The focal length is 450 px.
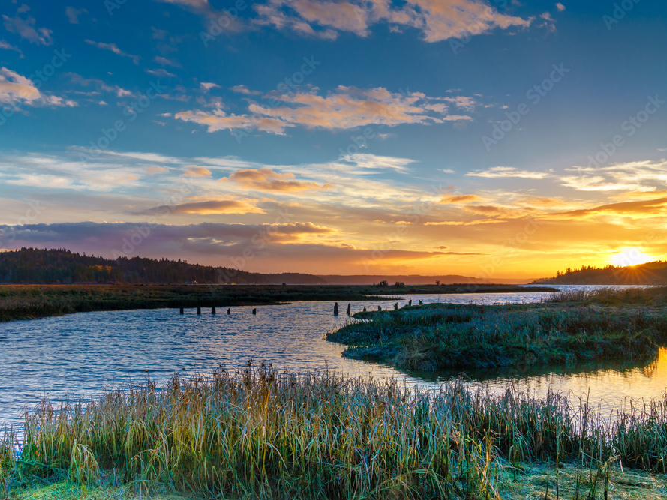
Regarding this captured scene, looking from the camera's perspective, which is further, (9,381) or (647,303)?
(647,303)

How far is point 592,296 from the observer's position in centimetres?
5401

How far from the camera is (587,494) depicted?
23.4 feet

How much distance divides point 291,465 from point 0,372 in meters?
20.1

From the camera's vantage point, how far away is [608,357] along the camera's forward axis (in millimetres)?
25436

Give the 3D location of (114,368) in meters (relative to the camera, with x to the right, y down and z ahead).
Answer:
(-11.32, 6.15, 22.90)

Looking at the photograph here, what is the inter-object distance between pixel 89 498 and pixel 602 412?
45.7ft

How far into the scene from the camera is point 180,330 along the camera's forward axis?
138 ft

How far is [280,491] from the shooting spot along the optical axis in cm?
712

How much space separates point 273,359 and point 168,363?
5.81m

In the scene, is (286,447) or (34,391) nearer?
(286,447)

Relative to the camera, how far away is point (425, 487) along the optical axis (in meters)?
6.97

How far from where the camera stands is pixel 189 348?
3079 cm

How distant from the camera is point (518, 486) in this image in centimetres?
753

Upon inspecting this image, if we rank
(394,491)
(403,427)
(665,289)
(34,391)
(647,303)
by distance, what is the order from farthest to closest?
(665,289) > (647,303) > (34,391) > (403,427) > (394,491)

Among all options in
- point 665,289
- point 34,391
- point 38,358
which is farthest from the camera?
point 665,289

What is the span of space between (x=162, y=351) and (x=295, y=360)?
9.52 m

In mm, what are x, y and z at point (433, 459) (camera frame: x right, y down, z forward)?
(1585, 3342, 7222)

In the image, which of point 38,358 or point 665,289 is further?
point 665,289

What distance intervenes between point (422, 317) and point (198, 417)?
28.8 m

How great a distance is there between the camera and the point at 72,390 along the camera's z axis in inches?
683

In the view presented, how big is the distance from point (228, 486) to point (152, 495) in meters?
1.20

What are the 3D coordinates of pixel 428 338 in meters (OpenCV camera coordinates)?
(5.65, 5.34, 27.19)
